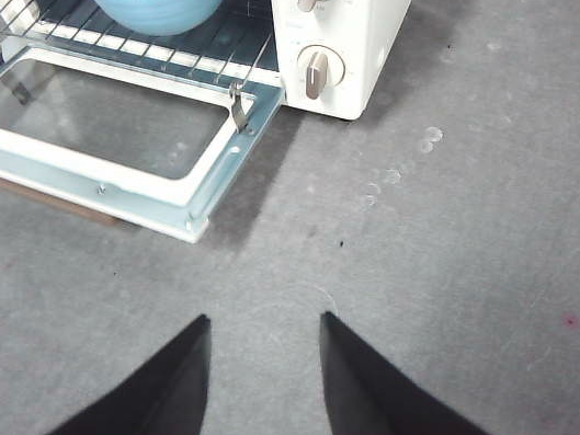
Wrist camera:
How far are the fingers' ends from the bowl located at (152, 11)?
about 0.290 m
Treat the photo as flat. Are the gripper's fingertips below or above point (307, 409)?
above
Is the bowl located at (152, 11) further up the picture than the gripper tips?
yes
